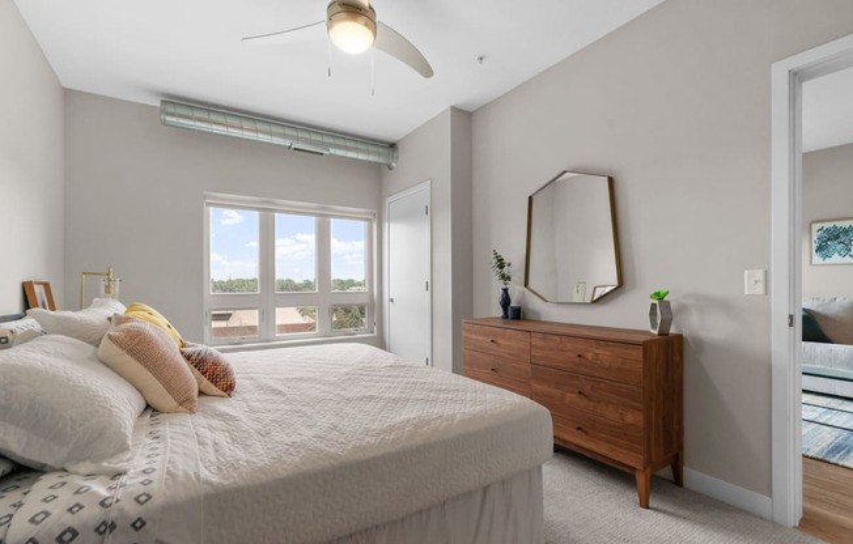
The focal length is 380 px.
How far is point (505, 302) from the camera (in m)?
3.172
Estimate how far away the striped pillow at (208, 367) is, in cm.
164.0
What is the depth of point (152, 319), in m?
1.885
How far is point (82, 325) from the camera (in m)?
1.461
